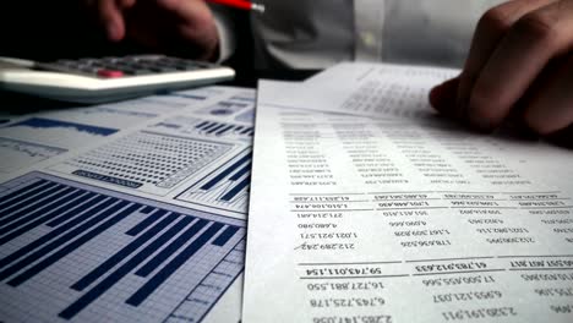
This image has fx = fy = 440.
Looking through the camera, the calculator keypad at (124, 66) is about 28 centimeters away.
